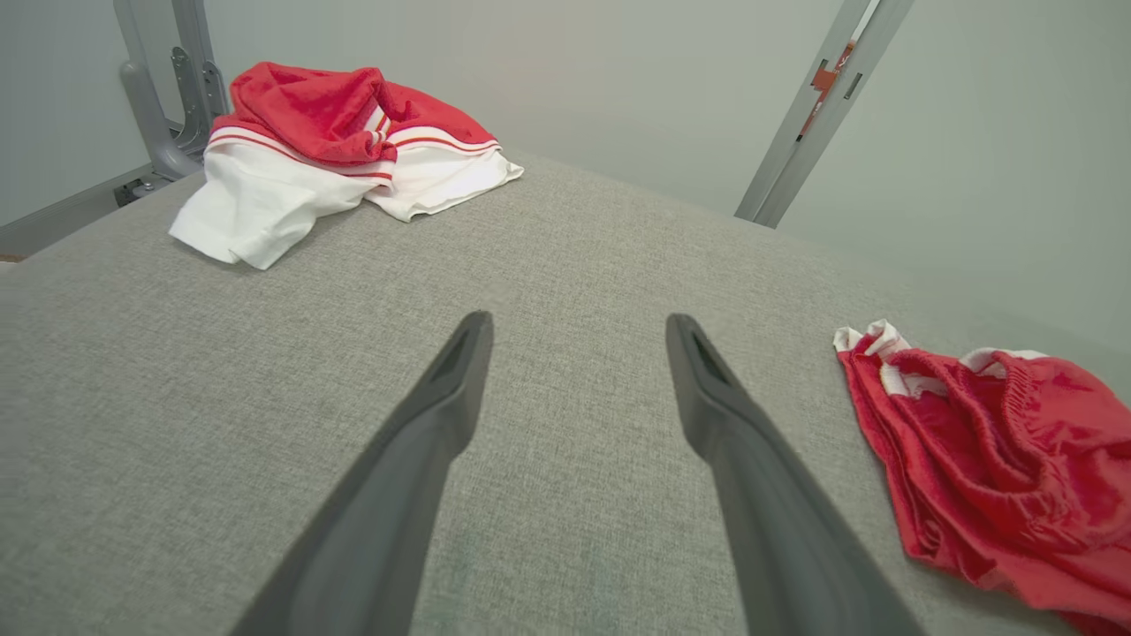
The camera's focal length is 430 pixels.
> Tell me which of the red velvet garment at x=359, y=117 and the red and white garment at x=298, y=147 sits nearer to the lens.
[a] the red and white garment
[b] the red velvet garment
a
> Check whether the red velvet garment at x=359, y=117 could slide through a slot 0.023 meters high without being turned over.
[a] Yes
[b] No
b
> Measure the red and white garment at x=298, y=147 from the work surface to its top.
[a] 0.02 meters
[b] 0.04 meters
b
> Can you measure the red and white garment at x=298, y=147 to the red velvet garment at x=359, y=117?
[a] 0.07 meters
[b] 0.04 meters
a
